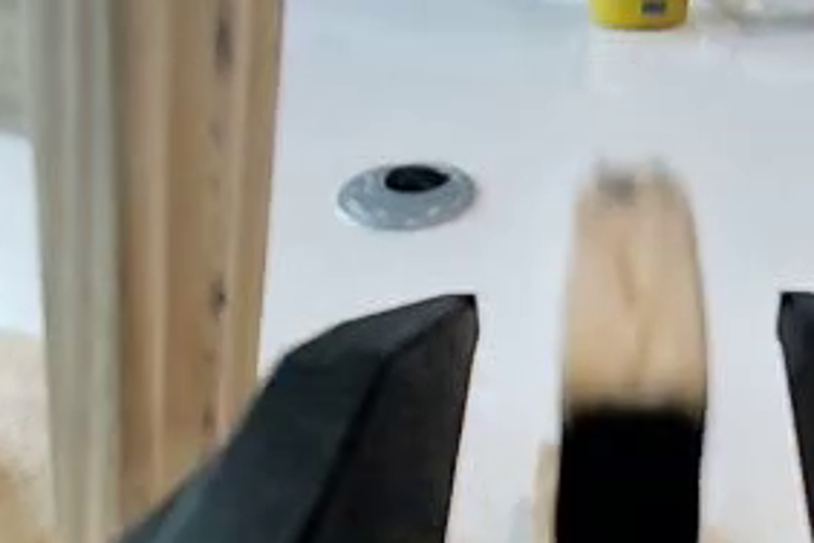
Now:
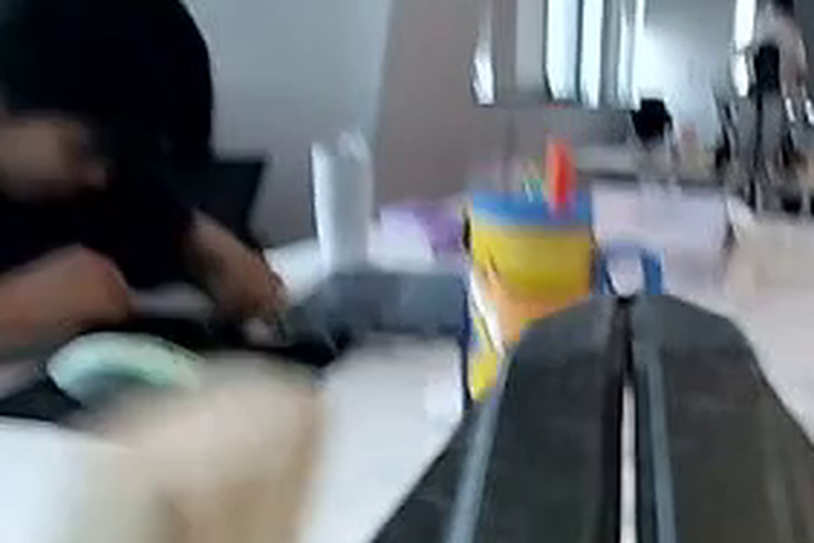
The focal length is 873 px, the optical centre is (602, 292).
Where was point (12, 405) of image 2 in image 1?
out of view
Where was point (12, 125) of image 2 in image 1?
out of view
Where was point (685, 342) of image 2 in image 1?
on the gripper
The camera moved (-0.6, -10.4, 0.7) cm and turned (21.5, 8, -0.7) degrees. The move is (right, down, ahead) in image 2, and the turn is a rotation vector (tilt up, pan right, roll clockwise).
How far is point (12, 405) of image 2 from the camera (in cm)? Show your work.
Match in image 1: out of view, so can't triangulate
Estimated depth ≈ 71.9 cm
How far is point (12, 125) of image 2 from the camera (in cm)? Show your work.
Match in image 1: out of view, so can't triangulate
Estimated depth ≈ 84.9 cm
